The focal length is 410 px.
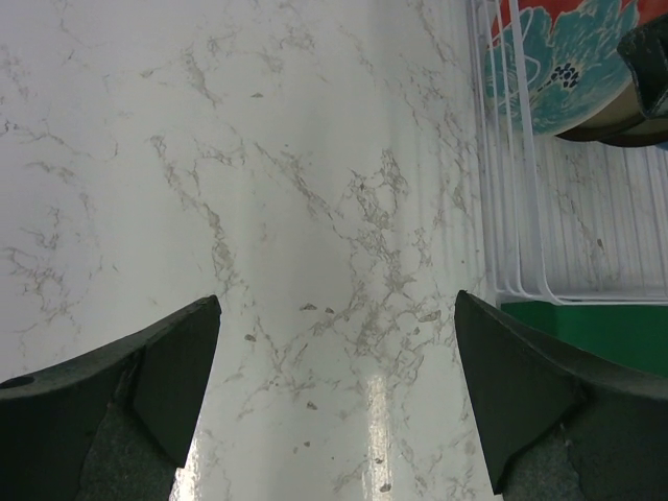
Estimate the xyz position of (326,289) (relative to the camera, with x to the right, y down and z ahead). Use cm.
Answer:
(-1.4, 3.7, 40.5)

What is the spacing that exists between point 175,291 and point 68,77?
0.771ft

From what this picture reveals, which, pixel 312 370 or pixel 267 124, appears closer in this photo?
pixel 312 370

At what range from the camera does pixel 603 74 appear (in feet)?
1.120

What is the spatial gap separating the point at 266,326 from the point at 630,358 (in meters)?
0.355

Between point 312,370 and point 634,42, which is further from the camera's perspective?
point 312,370

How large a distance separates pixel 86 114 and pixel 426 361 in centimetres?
41.2

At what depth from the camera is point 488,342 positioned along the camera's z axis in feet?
0.371

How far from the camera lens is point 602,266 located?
1.574 ft

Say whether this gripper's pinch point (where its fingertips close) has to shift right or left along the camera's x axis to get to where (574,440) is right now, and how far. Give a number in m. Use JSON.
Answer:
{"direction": "right", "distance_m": 0.044}

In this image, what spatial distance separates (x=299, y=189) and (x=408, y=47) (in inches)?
8.91

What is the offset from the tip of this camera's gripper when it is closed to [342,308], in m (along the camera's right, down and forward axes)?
(0.005, 0.037, 0.256)

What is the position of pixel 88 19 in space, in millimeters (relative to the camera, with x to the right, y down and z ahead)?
(-254, -235, 407)

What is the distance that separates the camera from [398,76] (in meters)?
0.471

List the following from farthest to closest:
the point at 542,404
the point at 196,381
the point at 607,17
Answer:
the point at 607,17, the point at 196,381, the point at 542,404

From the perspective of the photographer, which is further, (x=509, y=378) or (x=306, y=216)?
(x=306, y=216)

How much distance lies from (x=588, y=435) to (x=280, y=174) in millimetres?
381

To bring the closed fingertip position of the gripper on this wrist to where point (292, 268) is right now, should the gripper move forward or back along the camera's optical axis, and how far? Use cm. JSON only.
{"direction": "forward", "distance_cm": 25.3}

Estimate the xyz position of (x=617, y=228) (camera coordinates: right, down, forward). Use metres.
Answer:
(0.340, -0.029, 0.495)

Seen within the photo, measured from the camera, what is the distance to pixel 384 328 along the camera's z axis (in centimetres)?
41.0

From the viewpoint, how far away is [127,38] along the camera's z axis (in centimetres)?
41.2

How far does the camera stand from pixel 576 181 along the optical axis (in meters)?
0.496

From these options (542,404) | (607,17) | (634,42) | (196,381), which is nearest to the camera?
(542,404)

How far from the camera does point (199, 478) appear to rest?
1.148 ft

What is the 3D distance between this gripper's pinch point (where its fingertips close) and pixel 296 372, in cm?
25.6

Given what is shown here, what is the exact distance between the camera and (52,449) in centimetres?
6.4

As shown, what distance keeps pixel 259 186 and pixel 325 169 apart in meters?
0.071
